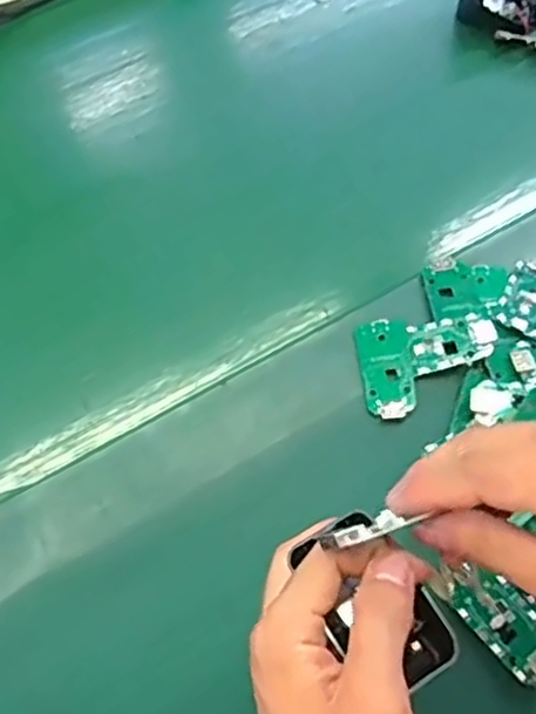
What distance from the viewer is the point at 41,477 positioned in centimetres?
42.3

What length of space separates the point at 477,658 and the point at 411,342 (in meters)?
0.178

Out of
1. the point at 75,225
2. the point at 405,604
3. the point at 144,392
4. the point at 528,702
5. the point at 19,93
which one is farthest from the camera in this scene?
the point at 75,225

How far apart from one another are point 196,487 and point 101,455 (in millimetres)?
59

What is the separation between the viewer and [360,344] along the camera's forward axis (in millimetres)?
455

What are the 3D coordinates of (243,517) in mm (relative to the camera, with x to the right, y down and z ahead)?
(-15, 93, 421)

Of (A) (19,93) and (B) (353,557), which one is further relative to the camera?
(A) (19,93)

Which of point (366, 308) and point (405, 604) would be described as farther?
point (366, 308)

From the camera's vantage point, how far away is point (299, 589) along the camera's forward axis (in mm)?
289

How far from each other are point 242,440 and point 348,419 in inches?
2.64

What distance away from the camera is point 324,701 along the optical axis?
0.271m

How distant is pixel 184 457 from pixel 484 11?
1.415ft

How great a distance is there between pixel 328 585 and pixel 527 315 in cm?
24.3

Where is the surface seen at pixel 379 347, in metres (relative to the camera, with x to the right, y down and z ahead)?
(0.070, -0.007, 0.452)

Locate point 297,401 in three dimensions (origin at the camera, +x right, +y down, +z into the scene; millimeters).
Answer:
(17, 27, 437)

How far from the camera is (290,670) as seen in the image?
0.904 feet

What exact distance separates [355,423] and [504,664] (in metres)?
0.145

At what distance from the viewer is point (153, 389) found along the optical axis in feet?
1.469

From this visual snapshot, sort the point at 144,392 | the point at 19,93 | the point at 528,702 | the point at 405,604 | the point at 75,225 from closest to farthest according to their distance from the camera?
1. the point at 405,604
2. the point at 528,702
3. the point at 144,392
4. the point at 19,93
5. the point at 75,225

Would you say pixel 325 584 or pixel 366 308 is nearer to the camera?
pixel 325 584

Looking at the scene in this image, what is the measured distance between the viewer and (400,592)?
28.5 cm

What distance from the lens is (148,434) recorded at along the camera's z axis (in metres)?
0.419

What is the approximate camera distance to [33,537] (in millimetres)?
401
